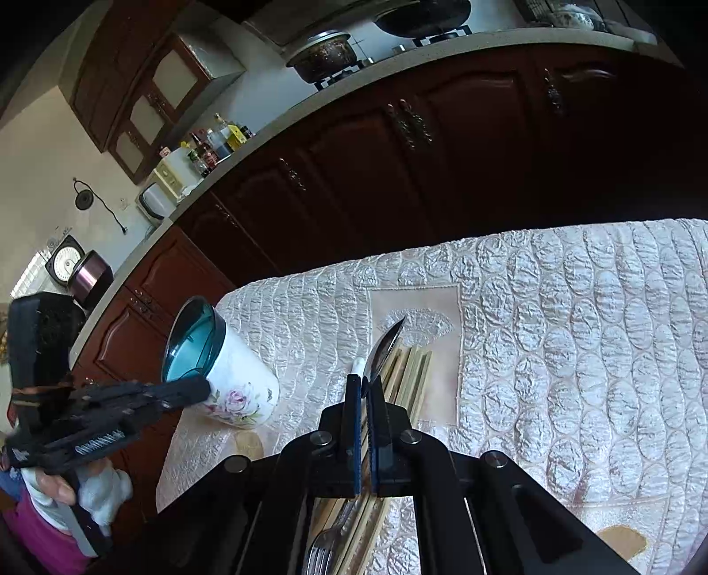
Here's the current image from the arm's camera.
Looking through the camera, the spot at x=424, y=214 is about 82.7 cm away.
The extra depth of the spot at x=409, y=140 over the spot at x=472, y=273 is 40.0 cm.
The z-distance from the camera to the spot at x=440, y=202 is 77.5 cm.
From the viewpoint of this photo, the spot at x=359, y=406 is 9.7 cm away.
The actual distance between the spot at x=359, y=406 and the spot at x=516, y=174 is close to 81.5 cm.
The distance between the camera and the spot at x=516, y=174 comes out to 60.8 cm.
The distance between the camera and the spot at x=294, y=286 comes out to 36.6 cm.
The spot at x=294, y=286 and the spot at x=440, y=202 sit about 62.1 cm from each other.
